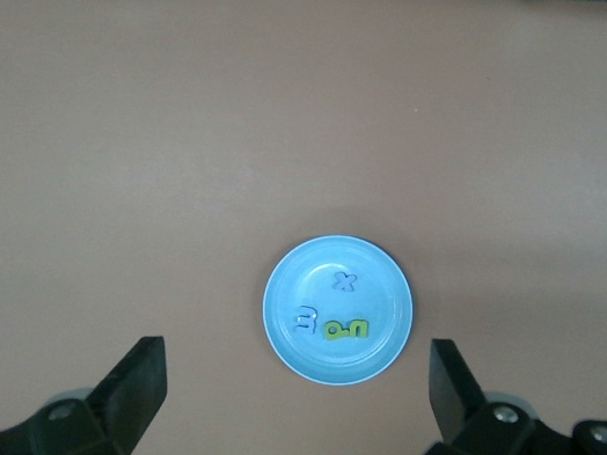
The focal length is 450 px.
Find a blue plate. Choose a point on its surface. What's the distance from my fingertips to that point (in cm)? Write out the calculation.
Where the fingertips would meet: at (297, 364), depth ≈ 16.4 cm
Blue plate: at (373, 261), depth ≈ 61.5 cm
Ahead = object depth - fingertip depth = 61.5 - 16.4 = 45.1 cm
Right of the fingertips ≈ 7.6 cm
Down from the fingertips ≈ 2.8 cm
Distance = sqrt(ahead^2 + right^2 + down^2) = sqrt(45.1^2 + 7.6^2 + 2.8^2) = 45.8 cm
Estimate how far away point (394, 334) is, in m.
0.604
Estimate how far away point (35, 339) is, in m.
0.640
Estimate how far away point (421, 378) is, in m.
0.615
